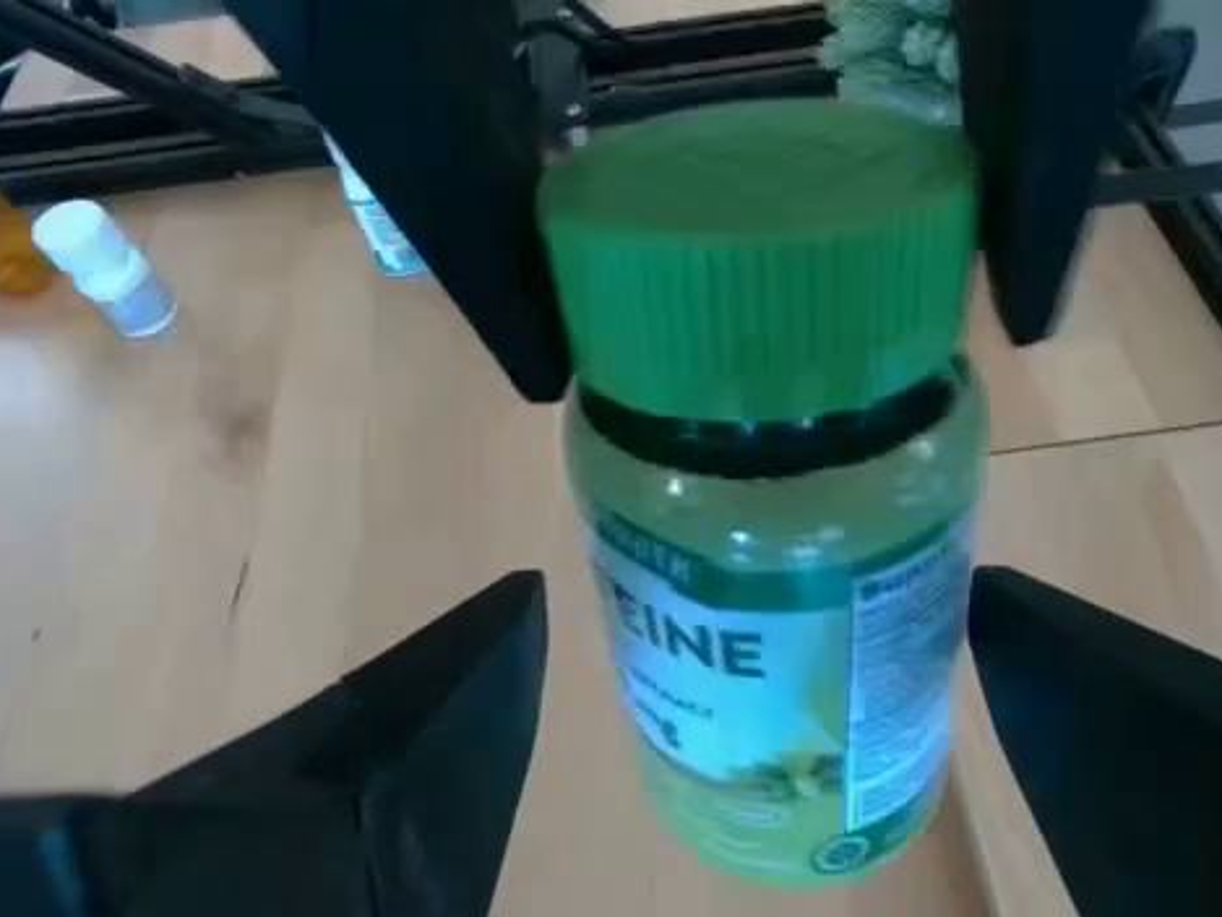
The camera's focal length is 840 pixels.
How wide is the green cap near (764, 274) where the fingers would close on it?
About 1.5 inches.

